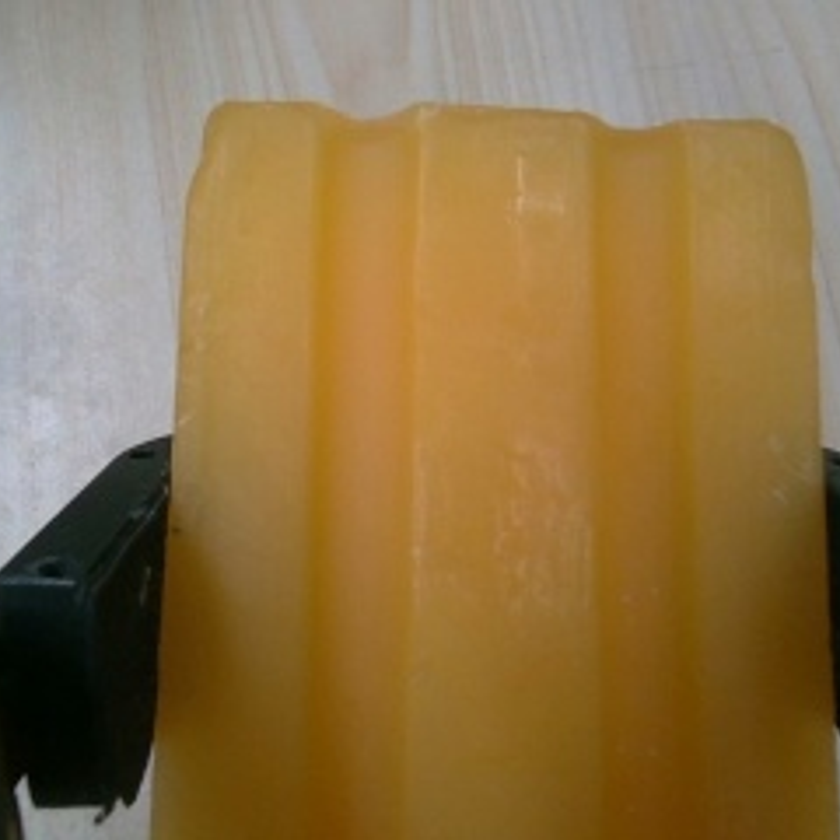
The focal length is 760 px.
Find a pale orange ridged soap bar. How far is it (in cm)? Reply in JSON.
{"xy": [495, 607], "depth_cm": 7.2}
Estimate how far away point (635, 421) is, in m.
0.076
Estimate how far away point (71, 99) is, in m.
0.197
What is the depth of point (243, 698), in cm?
7.3
